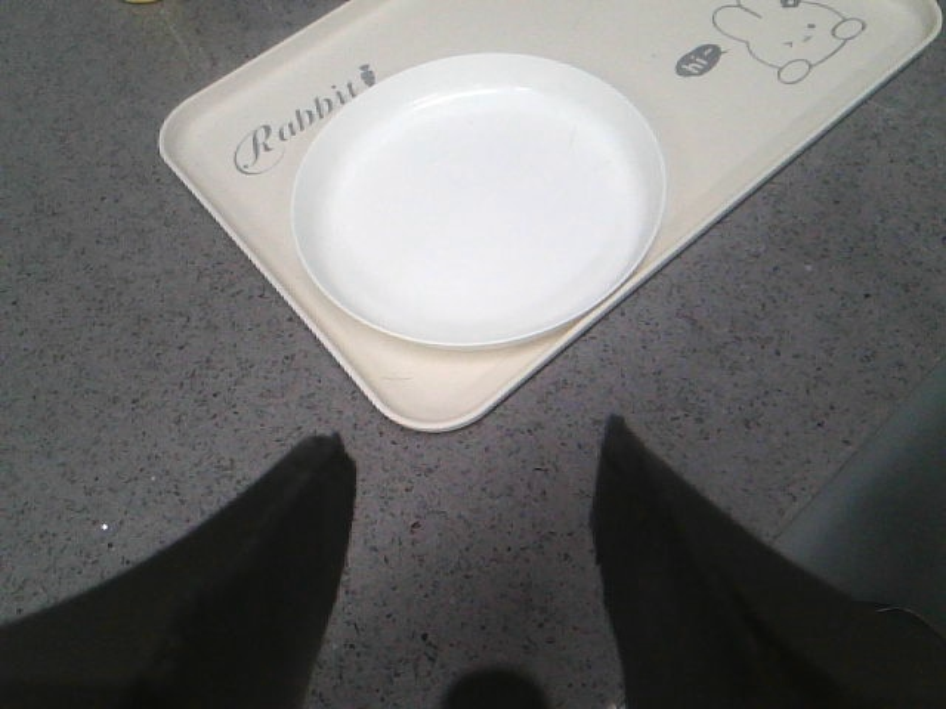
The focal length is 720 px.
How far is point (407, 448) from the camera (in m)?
0.311
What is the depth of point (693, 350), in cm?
31.9
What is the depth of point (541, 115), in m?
0.396
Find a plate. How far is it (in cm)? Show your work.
Position in the image: (476, 194)
Endpoints: (291, 216), (664, 185)
Span in pixels = sqrt((664 - 291)^2 + (216 - 185)^2) = 374 px
Actual span ≈ 18.2 cm
Distance from the camera = focal length * actual span / span in pixels = 720 * 18.2 / 374 = 35.0 cm
